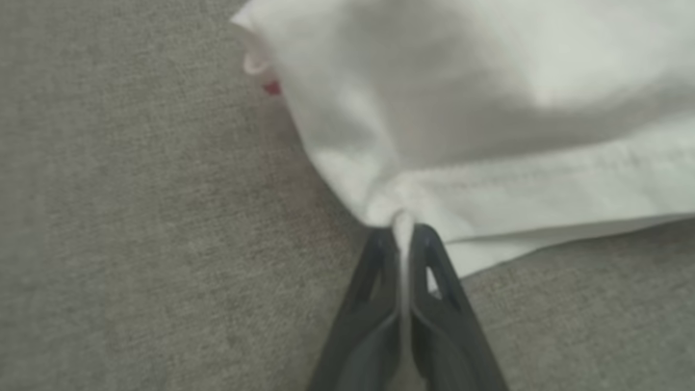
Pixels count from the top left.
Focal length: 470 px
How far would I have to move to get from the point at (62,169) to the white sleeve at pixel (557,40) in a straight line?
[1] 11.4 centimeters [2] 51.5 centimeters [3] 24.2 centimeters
[1]
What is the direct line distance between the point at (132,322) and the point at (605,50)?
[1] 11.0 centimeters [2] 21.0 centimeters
[1]
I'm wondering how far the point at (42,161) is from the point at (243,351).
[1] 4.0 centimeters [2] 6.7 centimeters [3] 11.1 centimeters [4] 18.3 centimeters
[2]
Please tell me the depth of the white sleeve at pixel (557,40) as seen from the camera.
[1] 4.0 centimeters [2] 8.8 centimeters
[2]
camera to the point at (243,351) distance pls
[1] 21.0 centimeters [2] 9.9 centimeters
[2]
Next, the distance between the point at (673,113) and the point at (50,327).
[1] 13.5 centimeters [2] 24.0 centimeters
[1]
